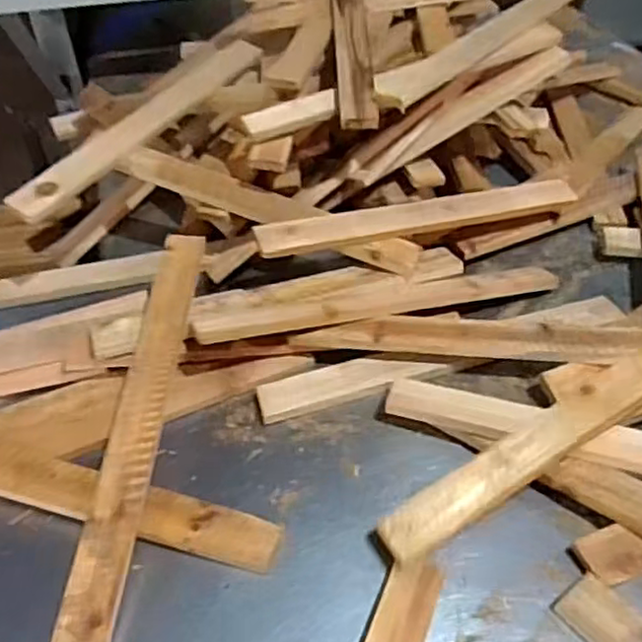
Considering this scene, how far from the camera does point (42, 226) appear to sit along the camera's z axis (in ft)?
4.564

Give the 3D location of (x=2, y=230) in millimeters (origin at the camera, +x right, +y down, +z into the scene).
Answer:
(-691, -197, 1431)

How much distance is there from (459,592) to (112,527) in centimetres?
34.3

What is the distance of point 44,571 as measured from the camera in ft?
2.134

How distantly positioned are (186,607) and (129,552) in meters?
0.076

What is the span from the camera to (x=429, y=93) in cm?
99.6

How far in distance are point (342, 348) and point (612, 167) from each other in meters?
0.732

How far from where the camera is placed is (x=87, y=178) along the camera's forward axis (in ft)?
2.977

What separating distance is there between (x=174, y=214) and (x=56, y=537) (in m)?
0.584

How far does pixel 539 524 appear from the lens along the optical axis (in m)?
0.710

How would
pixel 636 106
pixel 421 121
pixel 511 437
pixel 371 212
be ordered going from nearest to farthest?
pixel 511 437, pixel 371 212, pixel 421 121, pixel 636 106

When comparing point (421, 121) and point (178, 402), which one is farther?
point (421, 121)

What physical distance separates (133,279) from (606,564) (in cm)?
70.5

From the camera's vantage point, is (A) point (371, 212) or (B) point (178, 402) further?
(A) point (371, 212)

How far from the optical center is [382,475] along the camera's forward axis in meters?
0.747

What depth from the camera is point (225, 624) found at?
2.081 ft

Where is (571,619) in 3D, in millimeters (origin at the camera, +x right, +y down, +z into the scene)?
(234, 279, 630)

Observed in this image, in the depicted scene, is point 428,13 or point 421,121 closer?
point 421,121

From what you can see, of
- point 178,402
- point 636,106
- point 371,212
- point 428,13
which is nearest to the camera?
point 178,402

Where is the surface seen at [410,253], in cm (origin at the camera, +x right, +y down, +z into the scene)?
(12.2, -9.1, 90.8)

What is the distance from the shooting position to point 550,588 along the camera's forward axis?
0.659m

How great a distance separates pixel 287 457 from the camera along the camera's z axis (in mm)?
764

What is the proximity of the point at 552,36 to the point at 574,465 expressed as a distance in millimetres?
692
